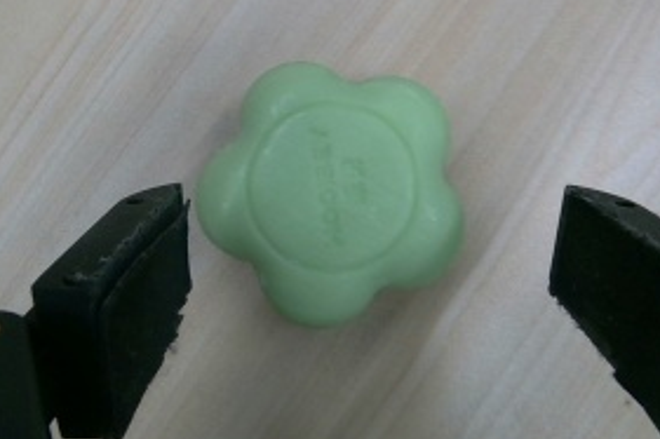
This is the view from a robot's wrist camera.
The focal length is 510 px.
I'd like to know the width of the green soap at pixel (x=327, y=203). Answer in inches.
Around 2 in.

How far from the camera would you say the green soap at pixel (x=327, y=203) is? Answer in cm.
Around 11 cm.

